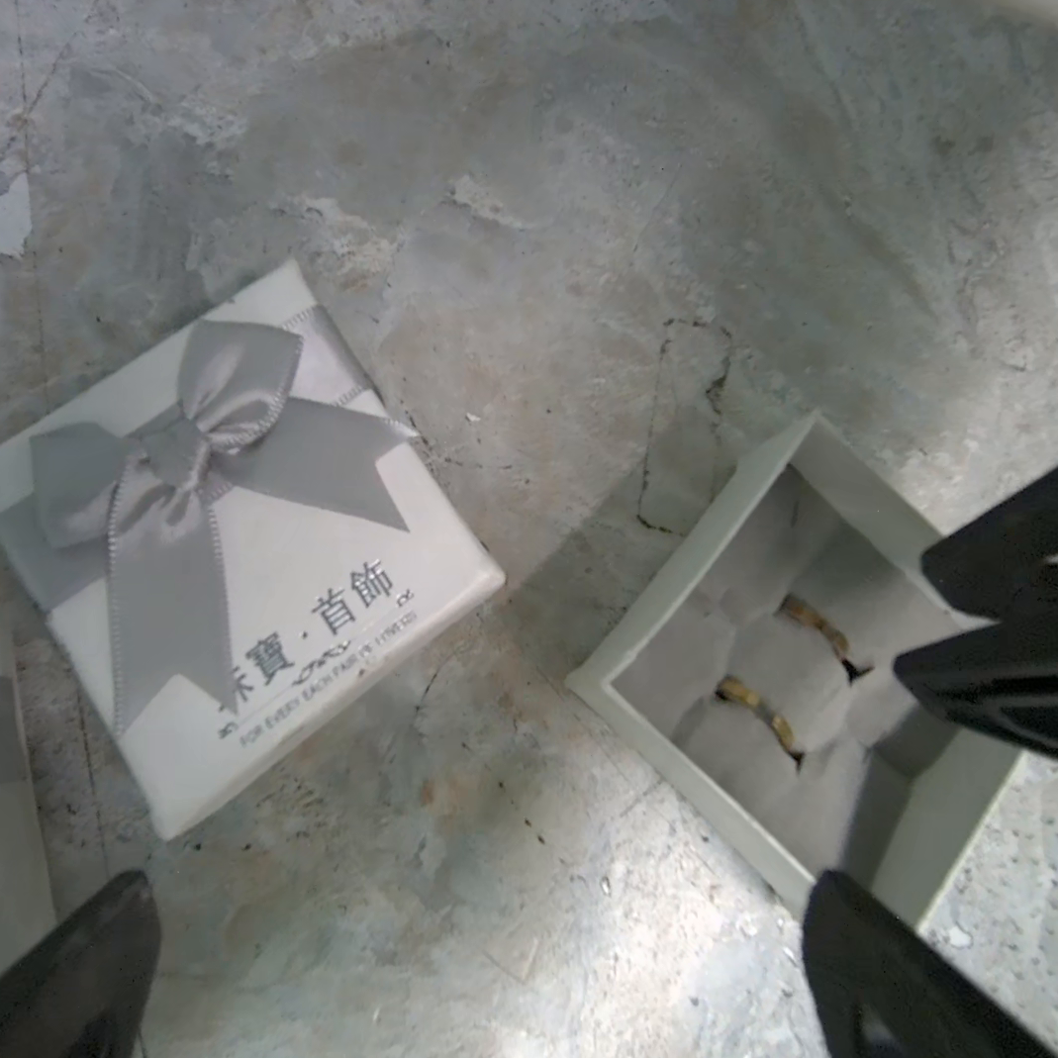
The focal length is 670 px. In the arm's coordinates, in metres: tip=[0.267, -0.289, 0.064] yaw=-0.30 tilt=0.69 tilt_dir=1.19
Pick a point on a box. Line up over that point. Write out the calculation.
Box: pixel (310, 563)
Where the gripper would land: (463, 809)
Error right in the picture ≈ -0.029 m
Error up in the picture ≈ 0.046 m
Picture right, in the arm's axes = (cos(yaw), sin(yaw)) = (cos(-0.30), sin(-0.30)) = (0.955, -0.296)
Picture up, in the arm's axes = (-sin(yaw), cos(yaw)) = (0.296, 0.955)
Move = error right × picture right + error up × picture up = -0.029 × (0.955, -0.296) + 0.046 × (0.296, 0.955) = (-0.014, 0.053) m
Target = tip + move = (0.267, -0.289) + (-0.014, 0.053) = (0.253, -0.236) m
Length of the move = √((-0.014)² + 0.053²) = 0.055 m
Lined up before moving (within 0.02 m)? 0.055 ≥ 0.02, so no
